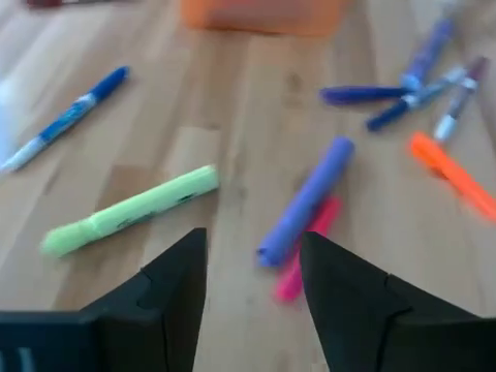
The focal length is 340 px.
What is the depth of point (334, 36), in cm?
36.5
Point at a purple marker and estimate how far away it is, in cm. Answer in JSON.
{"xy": [274, 251], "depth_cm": 21.1}
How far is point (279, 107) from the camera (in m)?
0.30
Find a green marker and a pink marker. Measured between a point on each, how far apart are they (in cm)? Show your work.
Green marker: at (131, 211), depth: about 22.6 cm
Pink marker: at (290, 283), depth: about 20.6 cm
Offset across the image: about 11.3 cm
Depth offset = 22.6 - 20.6 = 2.0 cm
Total distance = sqrt(offset across the image^2 + depth offset^2) = sqrt(11.3^2 + 2.0^2) = 11.5 cm
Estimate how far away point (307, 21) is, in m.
0.35
